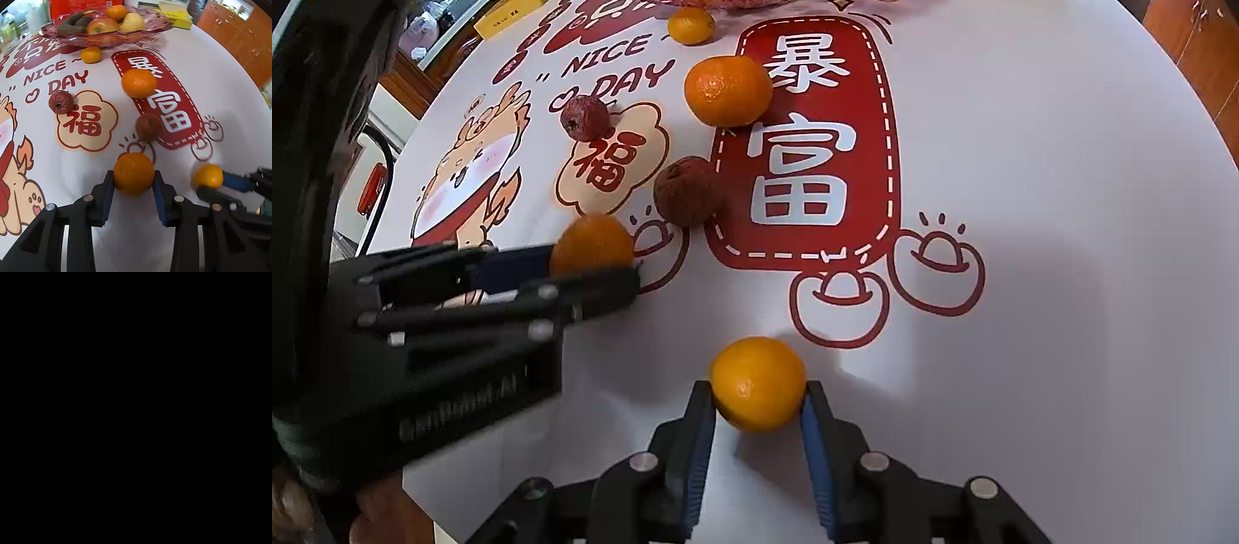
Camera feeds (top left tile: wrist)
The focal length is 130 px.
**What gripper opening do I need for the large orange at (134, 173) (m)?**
Approximately 0.034 m.

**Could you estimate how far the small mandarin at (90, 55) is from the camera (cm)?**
Approximately 16.6 cm.

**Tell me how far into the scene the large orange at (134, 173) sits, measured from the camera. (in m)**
Approximately 0.100 m.

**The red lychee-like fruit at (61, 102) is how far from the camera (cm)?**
Approximately 12.9 cm.

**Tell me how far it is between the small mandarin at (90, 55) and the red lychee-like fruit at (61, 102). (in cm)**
Approximately 10.2 cm.

